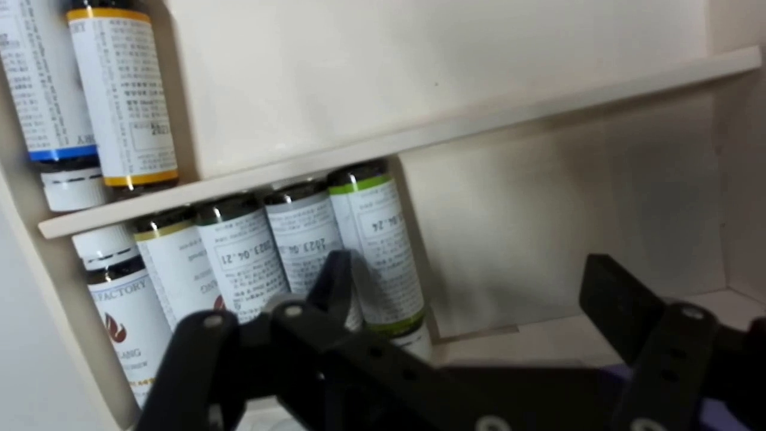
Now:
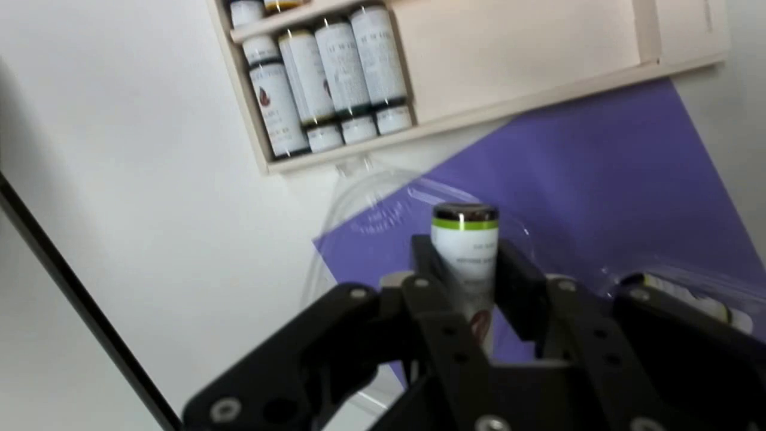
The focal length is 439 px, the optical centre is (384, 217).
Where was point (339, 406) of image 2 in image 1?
on the gripper
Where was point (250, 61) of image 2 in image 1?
[88, 267]
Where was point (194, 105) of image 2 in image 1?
[16, 302]
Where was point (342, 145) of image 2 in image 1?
hidden
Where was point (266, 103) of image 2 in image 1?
[118, 337]
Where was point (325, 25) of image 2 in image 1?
[217, 219]
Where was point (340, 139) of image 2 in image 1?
hidden
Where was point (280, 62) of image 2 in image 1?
[142, 270]
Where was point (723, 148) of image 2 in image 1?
out of view
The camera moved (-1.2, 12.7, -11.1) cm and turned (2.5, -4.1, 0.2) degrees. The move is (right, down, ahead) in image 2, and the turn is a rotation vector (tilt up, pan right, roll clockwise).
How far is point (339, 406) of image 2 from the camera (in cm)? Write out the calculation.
Match in image 1: it moves with the camera, so can't triangulate
Depth by eye ~ 10.5 cm
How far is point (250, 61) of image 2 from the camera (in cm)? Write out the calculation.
Match in image 1: (88, 267)
Lens distortion: small
Without the rotation = (88, 267) rotated by (-2.5, 4.1, -0.2) degrees = (130, 285)
Shift in y = 285 - 61 = 224 px
Pixels from centre = 285 - 217 = 68 px
Depth = (focal length * move down - pixels from centre * move ahead) / shift = (439 * 12.7 - 68 * (-11.1)) / 224 = (5575.3 - (-754.8)) / 224 = 6330.1 / 224 = 28.3 cm
